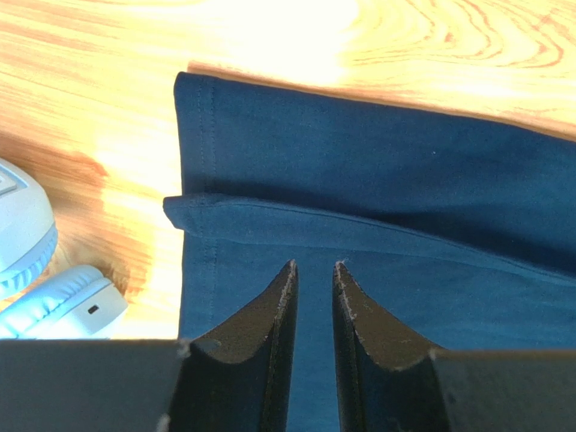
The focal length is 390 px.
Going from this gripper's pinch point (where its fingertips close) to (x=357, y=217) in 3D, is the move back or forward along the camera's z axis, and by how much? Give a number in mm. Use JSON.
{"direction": "forward", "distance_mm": 78}

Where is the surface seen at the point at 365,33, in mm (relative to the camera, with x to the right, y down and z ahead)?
(38, -90, 190)

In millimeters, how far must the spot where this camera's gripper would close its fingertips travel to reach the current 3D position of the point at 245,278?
129

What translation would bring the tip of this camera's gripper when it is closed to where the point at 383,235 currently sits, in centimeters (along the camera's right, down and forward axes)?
(4.7, -0.9, 8.1)

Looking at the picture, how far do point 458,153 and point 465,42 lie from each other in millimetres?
57

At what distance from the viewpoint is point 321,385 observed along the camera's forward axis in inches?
12.38

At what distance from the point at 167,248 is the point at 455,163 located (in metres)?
0.191

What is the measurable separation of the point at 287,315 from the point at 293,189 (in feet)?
0.459

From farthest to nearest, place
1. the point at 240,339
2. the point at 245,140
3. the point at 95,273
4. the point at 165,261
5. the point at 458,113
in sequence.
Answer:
1. the point at 165,261
2. the point at 95,273
3. the point at 245,140
4. the point at 458,113
5. the point at 240,339

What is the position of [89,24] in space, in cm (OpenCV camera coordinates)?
(-10.2, -9.9, 20.7)

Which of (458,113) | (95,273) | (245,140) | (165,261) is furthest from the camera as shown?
(165,261)

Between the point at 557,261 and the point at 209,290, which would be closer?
the point at 557,261

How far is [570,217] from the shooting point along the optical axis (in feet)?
0.714

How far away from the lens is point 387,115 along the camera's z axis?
0.205 meters

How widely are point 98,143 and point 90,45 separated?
0.178 ft

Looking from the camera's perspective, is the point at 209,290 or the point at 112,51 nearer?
the point at 112,51

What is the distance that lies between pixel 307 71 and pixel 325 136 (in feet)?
0.116

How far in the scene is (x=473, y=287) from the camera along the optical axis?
24.9cm

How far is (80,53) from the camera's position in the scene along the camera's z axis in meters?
0.215

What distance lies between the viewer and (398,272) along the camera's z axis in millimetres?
252

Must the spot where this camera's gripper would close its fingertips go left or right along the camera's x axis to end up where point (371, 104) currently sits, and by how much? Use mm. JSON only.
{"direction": "right", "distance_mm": 34}

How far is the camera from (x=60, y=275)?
9.21 inches

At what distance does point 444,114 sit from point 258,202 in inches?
4.46

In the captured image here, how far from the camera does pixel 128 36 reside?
0.207 meters

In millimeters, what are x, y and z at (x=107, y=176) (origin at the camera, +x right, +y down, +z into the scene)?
(-111, -24, 248)

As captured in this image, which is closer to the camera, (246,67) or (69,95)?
(246,67)

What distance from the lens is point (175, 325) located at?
0.992ft
